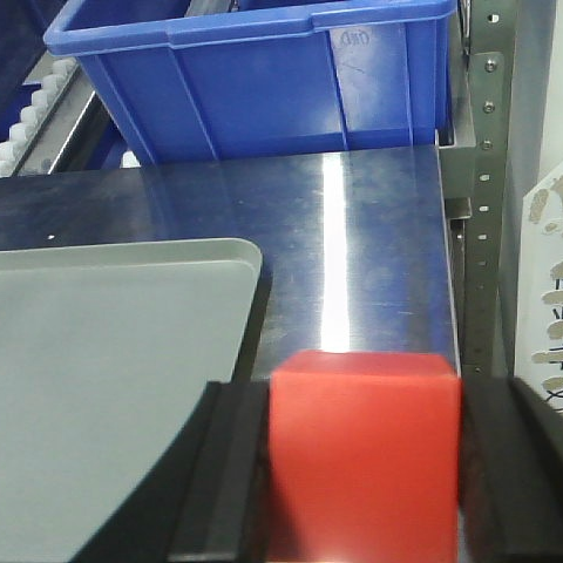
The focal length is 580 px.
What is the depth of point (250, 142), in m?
0.59
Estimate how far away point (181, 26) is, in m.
0.49
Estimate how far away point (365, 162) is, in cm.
55.6
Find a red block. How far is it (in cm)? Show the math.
Location: (364, 425)
Edges: (269, 456), (456, 459)
Size in the image = sqrt((456 - 269)^2 + (459 - 456)^2) = 187 px
Real size: about 3.1 cm
Distance = focal length * real size / size in the image = 580 * 3.1 / 187 = 9.6 cm
